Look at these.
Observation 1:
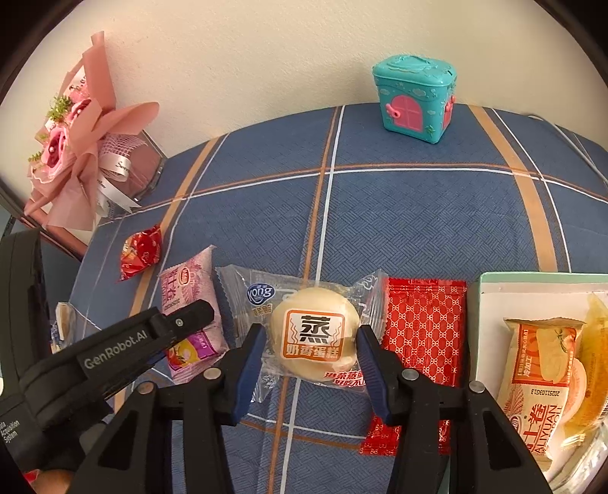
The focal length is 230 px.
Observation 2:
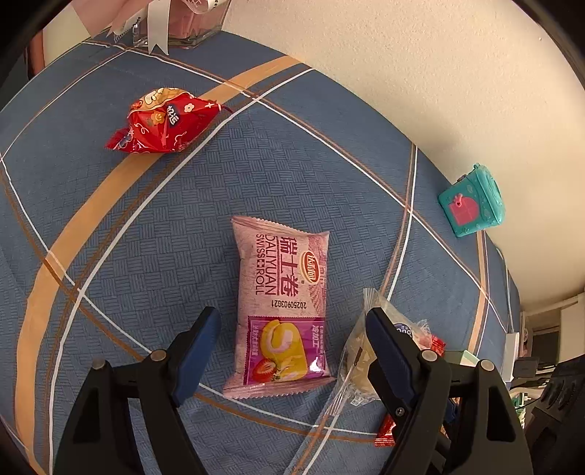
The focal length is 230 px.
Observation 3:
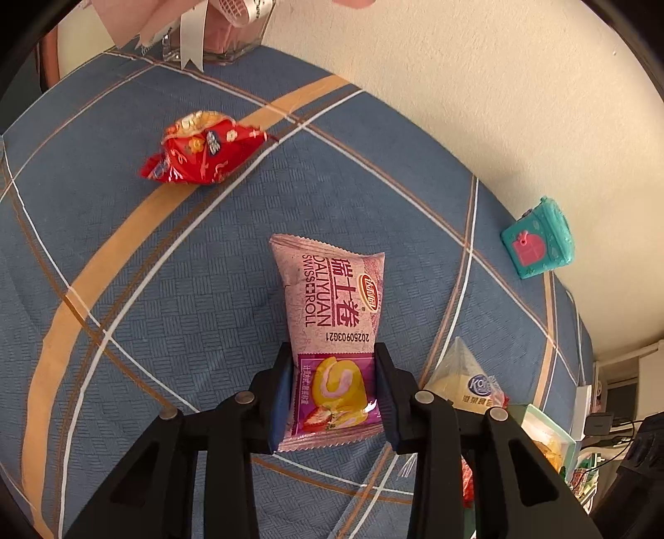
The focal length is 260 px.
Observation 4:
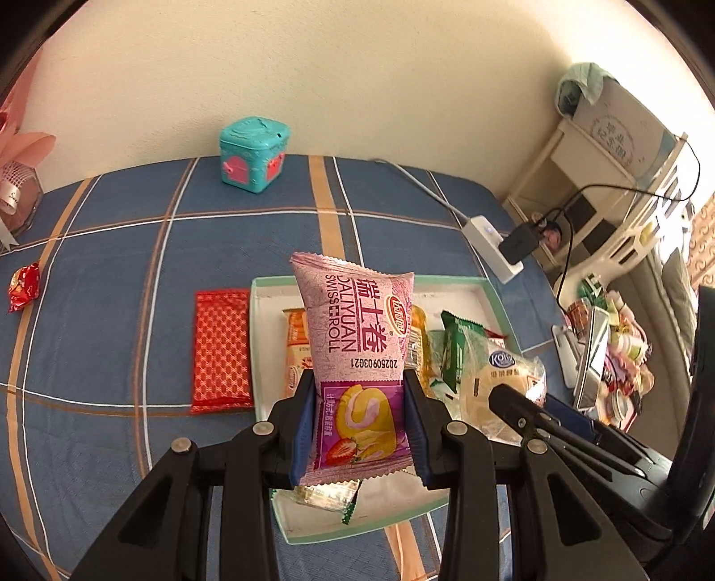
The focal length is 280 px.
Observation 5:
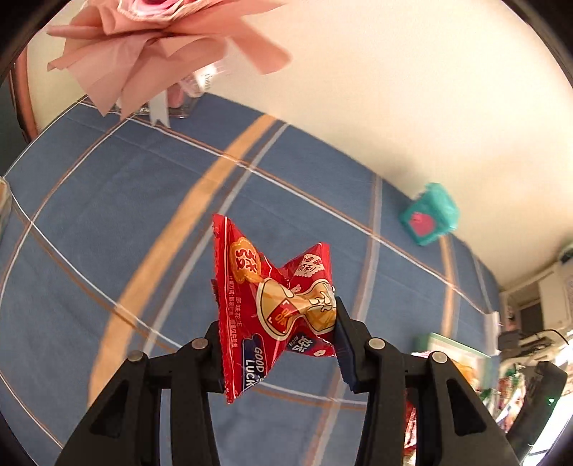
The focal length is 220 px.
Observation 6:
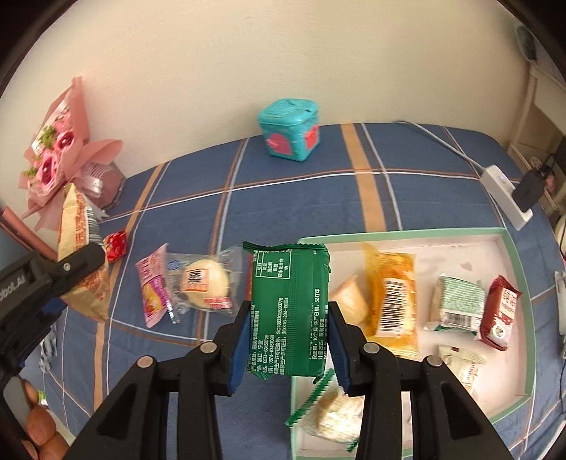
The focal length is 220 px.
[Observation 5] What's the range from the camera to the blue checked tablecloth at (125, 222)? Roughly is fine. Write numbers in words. one hundred ninety-seven millimetres
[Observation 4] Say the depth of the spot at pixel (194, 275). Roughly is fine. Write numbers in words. two hundred fifty-one millimetres
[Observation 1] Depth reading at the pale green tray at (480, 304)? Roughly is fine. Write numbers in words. one hundred five millimetres
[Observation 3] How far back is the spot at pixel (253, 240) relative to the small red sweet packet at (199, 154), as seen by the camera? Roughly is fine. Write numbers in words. thirty-three millimetres
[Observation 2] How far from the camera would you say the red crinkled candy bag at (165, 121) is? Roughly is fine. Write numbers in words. one hundred nine millimetres
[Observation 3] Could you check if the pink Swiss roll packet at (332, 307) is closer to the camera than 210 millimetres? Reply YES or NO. YES
